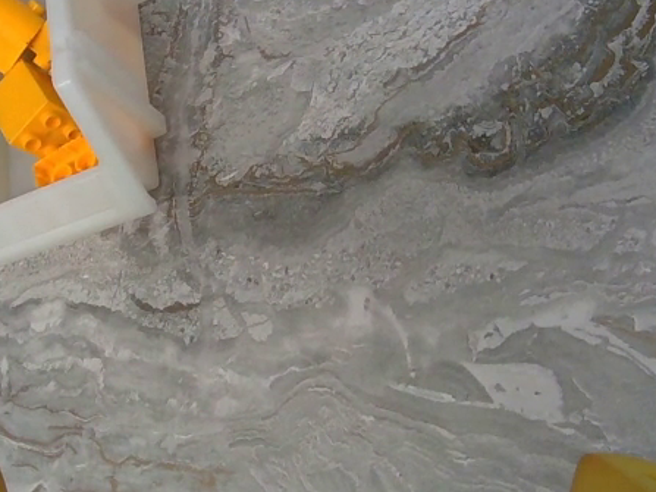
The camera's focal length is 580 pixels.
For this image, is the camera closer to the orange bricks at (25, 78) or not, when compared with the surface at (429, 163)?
nope
